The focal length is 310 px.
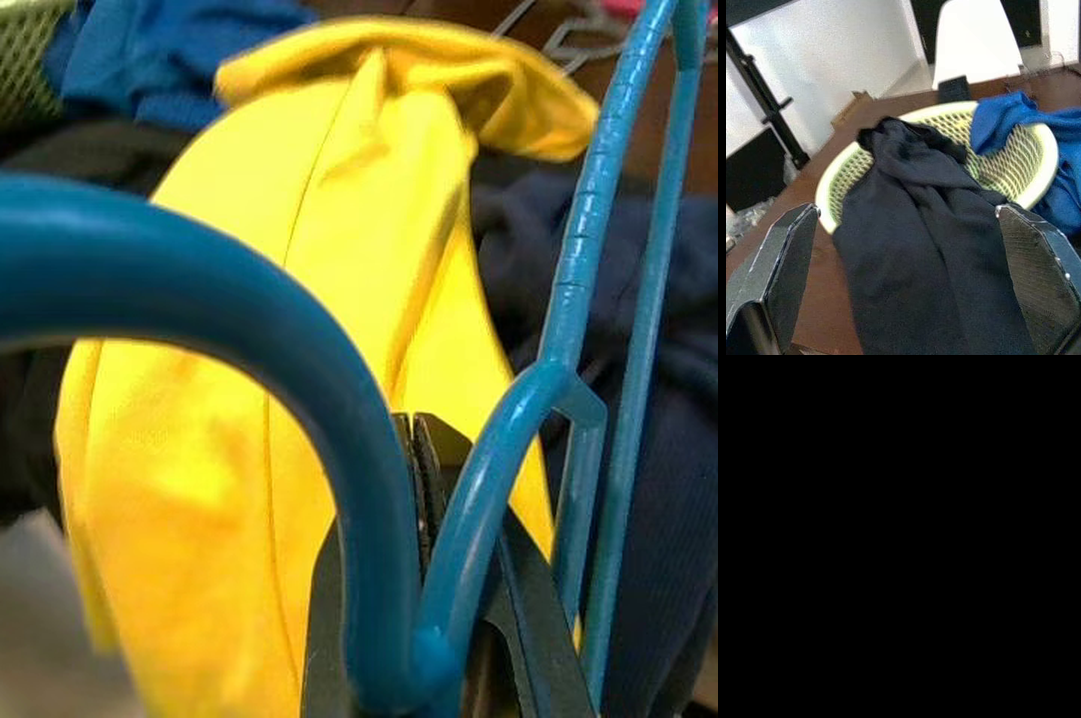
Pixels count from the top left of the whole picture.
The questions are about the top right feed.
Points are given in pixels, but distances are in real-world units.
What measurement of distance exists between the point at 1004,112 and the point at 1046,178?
0.430 ft

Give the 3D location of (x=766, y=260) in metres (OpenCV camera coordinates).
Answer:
(-0.033, 0.020, 0.074)

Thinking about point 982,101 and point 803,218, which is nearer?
point 803,218

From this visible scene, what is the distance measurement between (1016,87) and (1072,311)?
0.693 metres

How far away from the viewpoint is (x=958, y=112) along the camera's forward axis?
464 millimetres

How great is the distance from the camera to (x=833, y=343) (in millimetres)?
315

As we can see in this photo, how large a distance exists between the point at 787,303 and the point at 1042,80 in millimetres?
721

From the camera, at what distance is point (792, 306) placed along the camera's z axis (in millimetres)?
80

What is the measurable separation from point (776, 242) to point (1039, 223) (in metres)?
0.073

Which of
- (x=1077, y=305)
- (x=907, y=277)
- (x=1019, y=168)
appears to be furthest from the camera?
(x=1019, y=168)

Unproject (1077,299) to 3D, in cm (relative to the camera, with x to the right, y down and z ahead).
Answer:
(3.8, 2.7, 7.0)

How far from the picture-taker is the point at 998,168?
411 millimetres

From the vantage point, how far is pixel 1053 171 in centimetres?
29.6

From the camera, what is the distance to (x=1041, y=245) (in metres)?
0.083

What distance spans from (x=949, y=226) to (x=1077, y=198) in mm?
129

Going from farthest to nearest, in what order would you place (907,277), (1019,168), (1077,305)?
(1019,168), (907,277), (1077,305)

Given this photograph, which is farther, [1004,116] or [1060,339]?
[1004,116]

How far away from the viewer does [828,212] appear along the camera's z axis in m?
0.370

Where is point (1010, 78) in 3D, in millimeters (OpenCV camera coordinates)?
(249, -232, 740)

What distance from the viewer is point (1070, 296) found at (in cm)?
7.2

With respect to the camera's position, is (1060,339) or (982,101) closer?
(1060,339)

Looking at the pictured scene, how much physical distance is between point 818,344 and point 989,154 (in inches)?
11.99

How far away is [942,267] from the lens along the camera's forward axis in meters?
0.253
